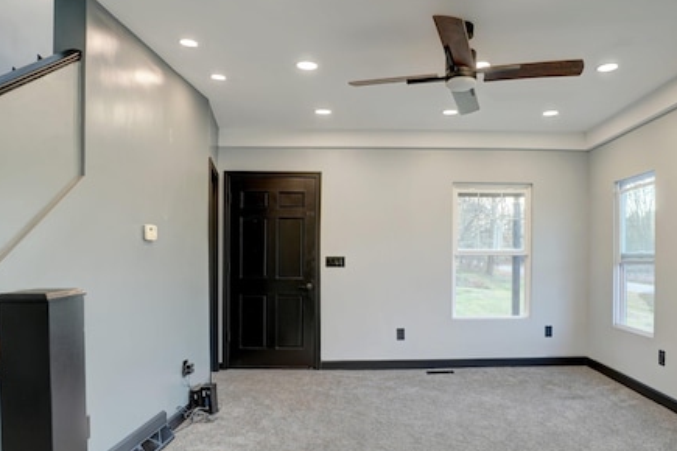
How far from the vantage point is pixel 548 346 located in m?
4.44

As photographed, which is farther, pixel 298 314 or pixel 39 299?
pixel 298 314

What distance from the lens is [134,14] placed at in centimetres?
263

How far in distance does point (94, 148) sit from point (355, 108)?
2.19 m

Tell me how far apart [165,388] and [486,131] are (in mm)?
3803

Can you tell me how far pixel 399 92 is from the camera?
11.5ft

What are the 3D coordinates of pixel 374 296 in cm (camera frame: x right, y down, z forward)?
(41, 77, 462)

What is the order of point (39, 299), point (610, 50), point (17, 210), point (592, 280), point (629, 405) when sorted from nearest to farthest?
1. point (39, 299)
2. point (17, 210)
3. point (610, 50)
4. point (629, 405)
5. point (592, 280)

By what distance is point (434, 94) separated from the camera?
3.50 metres

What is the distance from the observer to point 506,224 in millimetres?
4677

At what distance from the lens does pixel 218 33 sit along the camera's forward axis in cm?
277

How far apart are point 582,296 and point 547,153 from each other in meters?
1.65

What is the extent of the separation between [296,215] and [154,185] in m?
1.91

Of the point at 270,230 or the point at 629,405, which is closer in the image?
the point at 629,405

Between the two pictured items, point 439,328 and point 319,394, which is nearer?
point 319,394

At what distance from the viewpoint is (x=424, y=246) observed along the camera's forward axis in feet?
15.1

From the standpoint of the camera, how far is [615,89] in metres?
3.28

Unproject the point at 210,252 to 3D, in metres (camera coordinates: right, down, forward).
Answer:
(-1.26, 0.29, 4.60)

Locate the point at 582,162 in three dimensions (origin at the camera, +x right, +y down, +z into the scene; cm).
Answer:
(274, -70, 457)

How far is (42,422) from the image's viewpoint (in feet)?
4.00

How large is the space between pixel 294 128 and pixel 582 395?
380 centimetres

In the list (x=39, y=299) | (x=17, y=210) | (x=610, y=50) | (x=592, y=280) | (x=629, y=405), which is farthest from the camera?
(x=592, y=280)

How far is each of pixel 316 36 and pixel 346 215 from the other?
2.24 metres
